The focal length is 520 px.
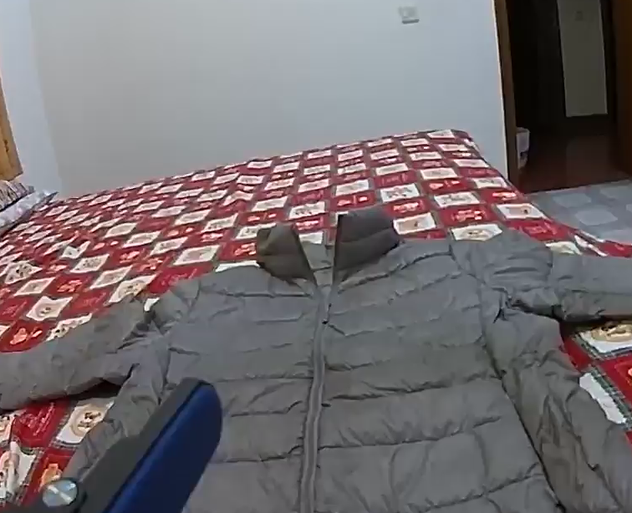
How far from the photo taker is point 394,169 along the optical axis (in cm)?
117.2

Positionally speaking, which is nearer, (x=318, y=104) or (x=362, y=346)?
(x=362, y=346)

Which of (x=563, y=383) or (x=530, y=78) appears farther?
(x=530, y=78)

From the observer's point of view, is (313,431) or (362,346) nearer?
(313,431)

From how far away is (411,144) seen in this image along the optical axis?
4.746ft

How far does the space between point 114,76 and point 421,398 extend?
250.0 centimetres

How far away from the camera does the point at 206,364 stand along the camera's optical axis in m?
0.522

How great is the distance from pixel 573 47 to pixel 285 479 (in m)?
4.306

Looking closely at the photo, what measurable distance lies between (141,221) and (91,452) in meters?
0.871

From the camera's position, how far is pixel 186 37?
230.5cm

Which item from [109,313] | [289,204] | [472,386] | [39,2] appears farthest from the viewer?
[39,2]

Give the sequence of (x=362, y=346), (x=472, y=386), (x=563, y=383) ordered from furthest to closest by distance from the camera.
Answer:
(x=362, y=346), (x=472, y=386), (x=563, y=383)

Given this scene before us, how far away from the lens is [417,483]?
32.0 centimetres

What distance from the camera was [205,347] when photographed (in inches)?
21.90

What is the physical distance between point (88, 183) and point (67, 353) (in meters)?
2.255

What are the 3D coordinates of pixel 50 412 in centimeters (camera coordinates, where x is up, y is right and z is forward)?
(-17.5, -31.4, 51.7)

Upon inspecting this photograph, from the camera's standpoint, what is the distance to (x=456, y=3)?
220.5cm

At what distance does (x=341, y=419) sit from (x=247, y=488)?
9.8 centimetres

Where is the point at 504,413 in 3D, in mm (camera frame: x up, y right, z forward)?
(-118, 135, 348)

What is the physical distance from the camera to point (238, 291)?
0.677 m

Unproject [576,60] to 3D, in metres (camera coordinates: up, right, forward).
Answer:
(1.651, 2.102, 3.643)

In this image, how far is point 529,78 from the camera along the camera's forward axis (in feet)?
11.956

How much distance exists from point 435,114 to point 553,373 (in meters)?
2.251
